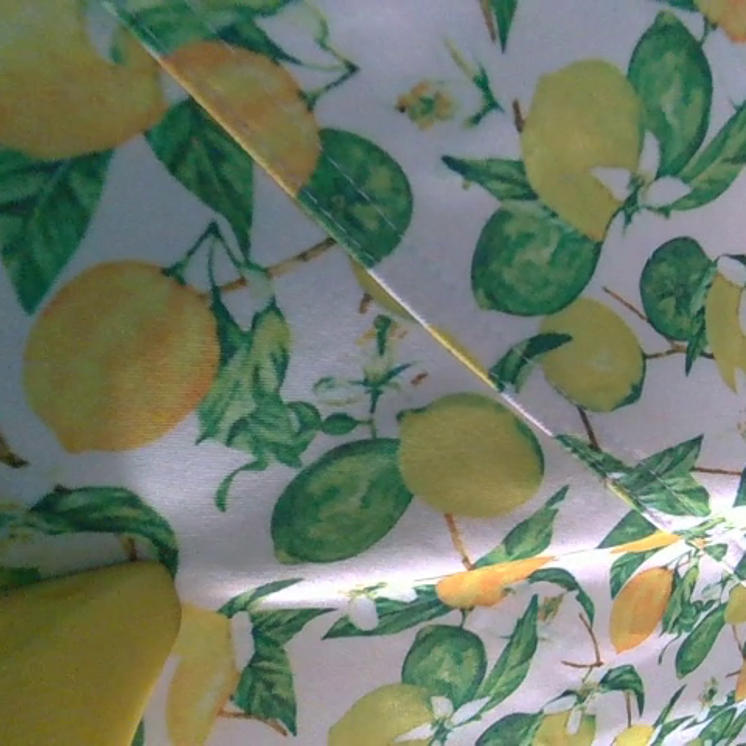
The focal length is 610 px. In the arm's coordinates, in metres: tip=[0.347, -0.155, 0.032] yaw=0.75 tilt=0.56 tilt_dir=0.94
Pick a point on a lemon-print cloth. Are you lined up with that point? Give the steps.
Lemon-print cloth: at (470, 426)
Going straight down, the gripper lands at: (399, 525)
Error right in the picture ≈ 0.014 m
Error up in the picture ≈ 0.017 m
Picture right, in the arm's axes = (cos(yaw), sin(yaw)) = (cos(0.75), sin(0.75)) = (0.732, 0.682)
Picture up, in the arm's axes = (-sin(yaw), cos(yaw)) = (-0.682, 0.732)
Move = error right × picture right + error up × picture up = 0.014 × (0.732, 0.682) + 0.017 × (-0.682, 0.732) = (-0.001, 0.022) m
Goal = tip + move = (0.347, -0.155) + (-0.001, 0.022) = (0.346, -0.133) m
Distance to move = √((-0.001)² + 0.022²) = 0.022 m
Lined up (within 0.02 m)? 0.022 ≥ 0.02, so no
